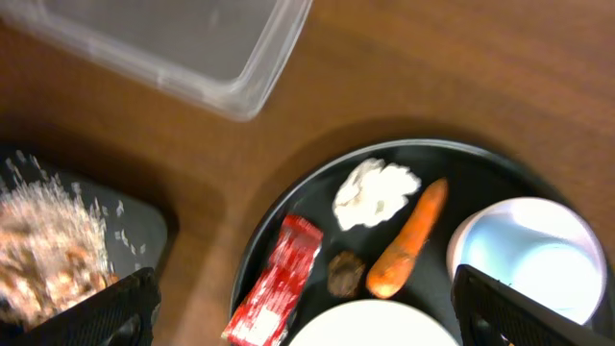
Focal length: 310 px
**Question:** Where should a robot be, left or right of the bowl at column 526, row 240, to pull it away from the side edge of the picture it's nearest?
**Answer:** left

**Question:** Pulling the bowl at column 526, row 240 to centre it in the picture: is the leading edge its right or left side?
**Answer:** left

